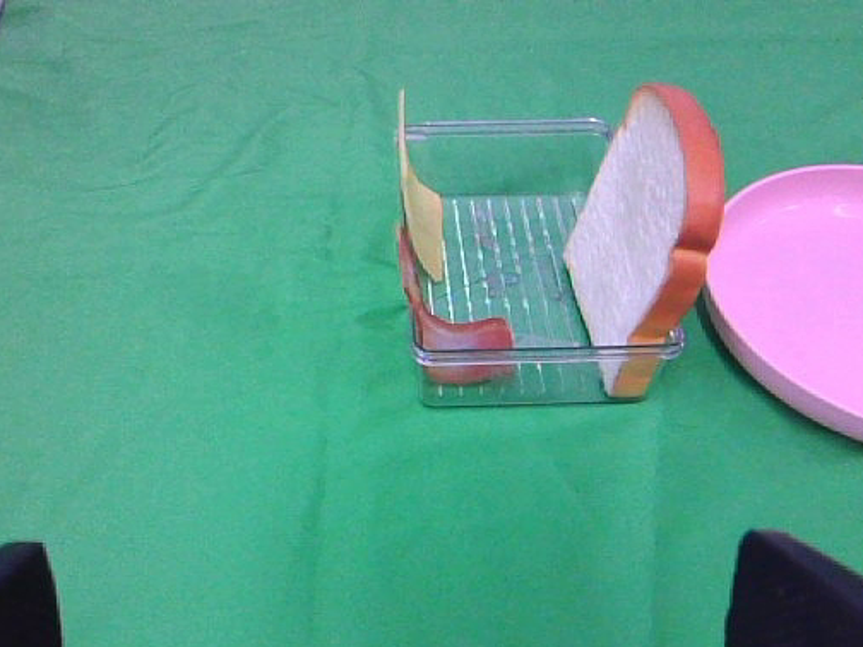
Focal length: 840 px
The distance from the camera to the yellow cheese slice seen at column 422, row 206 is 510 mm.
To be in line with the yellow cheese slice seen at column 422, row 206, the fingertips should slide 24 mm right.
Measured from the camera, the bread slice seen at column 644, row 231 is 405 mm away.
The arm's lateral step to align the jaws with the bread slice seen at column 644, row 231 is 125 mm right.
